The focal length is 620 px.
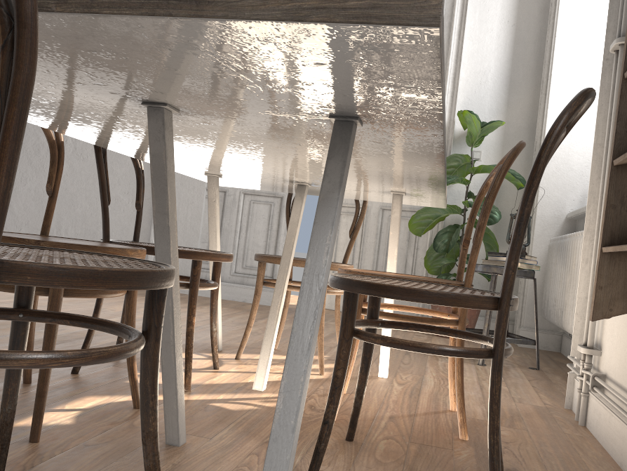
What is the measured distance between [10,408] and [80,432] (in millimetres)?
404

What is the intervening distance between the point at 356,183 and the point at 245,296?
2991 mm

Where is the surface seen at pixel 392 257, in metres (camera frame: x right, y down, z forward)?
(0.31, 0.09, 2.42)

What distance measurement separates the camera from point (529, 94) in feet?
15.3

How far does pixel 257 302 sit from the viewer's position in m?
2.64

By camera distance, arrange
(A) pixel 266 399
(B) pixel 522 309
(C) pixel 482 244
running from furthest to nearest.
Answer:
(C) pixel 482 244
(B) pixel 522 309
(A) pixel 266 399

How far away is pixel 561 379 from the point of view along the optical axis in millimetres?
3087

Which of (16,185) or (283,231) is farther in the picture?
(16,185)

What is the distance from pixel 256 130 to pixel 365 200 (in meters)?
1.53

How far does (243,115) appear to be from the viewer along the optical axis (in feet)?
4.03

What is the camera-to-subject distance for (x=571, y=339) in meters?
3.90

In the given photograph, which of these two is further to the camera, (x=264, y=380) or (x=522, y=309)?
(x=522, y=309)

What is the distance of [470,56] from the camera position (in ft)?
15.6

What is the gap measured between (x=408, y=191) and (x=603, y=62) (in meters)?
0.96

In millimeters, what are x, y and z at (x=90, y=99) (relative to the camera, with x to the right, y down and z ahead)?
(-446, -273, 1248)

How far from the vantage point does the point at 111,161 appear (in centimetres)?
537

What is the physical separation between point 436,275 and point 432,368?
1.71m

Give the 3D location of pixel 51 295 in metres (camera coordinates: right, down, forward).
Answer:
(-0.61, 0.14, 1.45)

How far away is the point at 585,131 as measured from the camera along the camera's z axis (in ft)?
13.9

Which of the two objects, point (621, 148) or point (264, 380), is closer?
point (621, 148)

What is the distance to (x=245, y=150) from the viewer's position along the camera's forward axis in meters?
1.71

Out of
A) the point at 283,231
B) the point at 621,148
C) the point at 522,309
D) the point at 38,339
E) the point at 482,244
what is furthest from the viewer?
the point at 283,231

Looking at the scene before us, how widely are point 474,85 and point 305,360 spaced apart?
420cm
